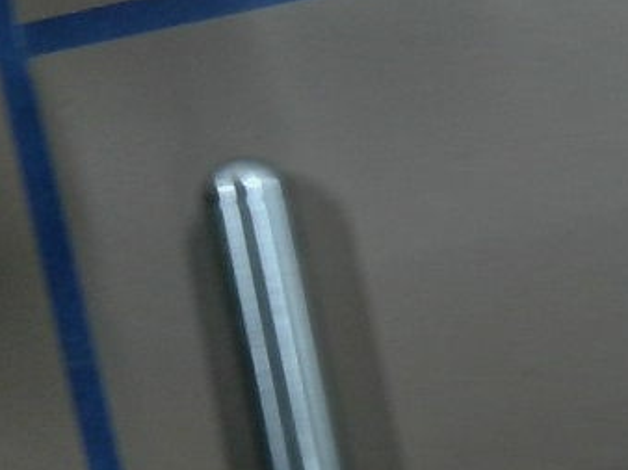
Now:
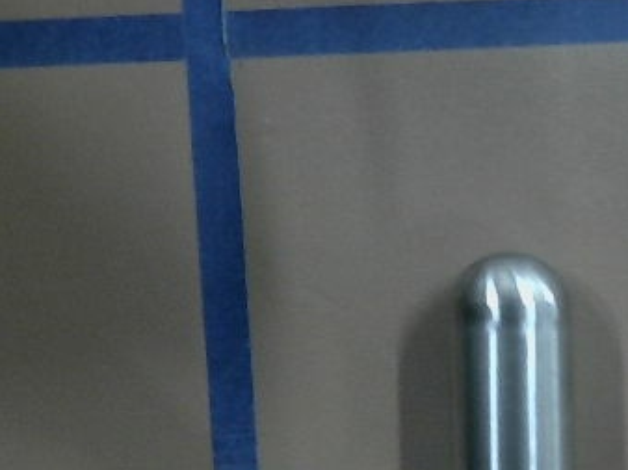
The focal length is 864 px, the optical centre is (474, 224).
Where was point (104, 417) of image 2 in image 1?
out of view
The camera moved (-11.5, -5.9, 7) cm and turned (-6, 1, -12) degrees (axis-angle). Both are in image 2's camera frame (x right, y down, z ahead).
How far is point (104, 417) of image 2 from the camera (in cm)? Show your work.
Same point in image 1: out of view, so can't triangulate
Estimated depth ≈ 18.7 cm
